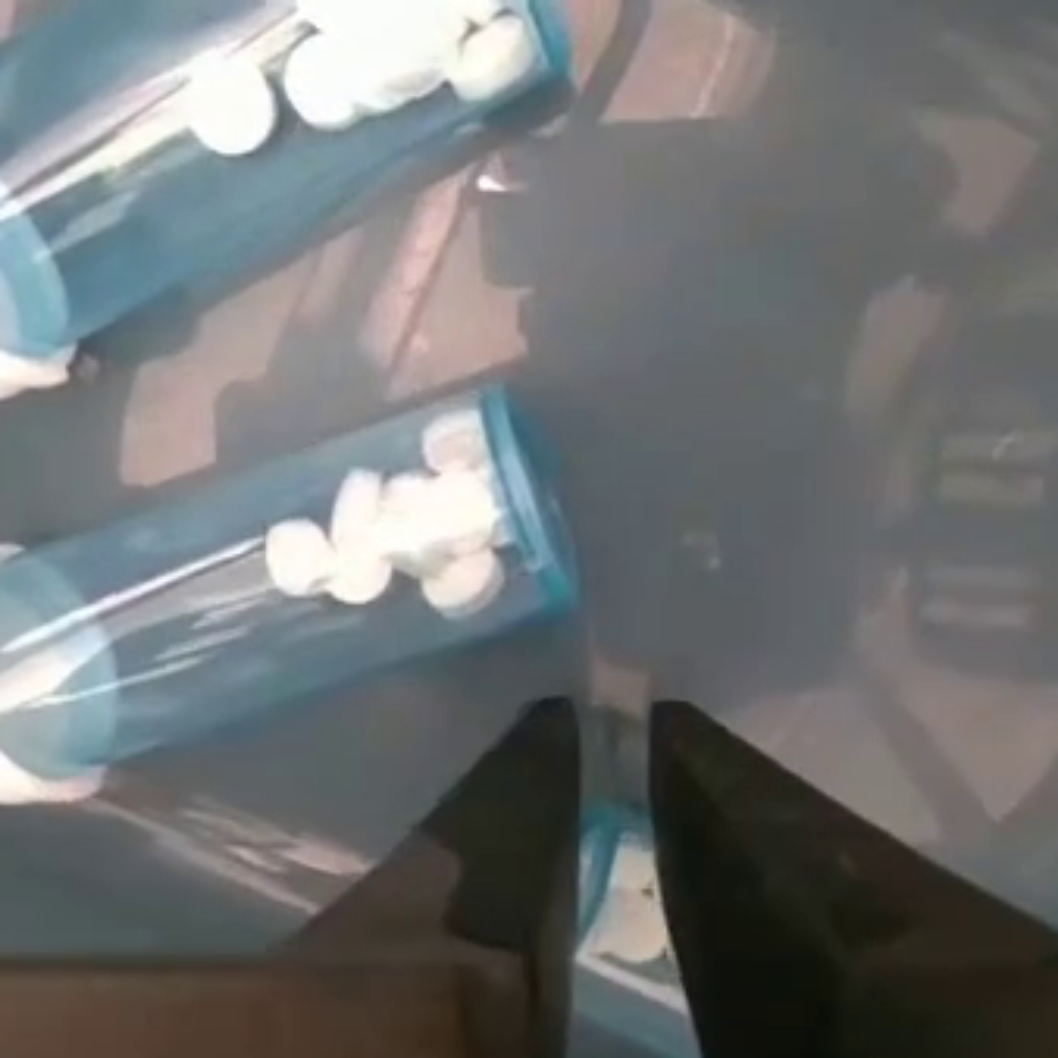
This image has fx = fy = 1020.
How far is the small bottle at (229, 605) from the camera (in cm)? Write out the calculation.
Actual size ≈ 2.3 cm
Edge pixels: (192, 493), (265, 713)
Apparent size = √((265 - 192)² + (713 - 493)²) = 232 px
Depth = focal length · actual size / apparent size = 1020 · 2.3 / 232 = 10.1 cm
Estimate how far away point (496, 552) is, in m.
0.097
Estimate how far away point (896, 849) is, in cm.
7.1
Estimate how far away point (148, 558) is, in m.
0.099
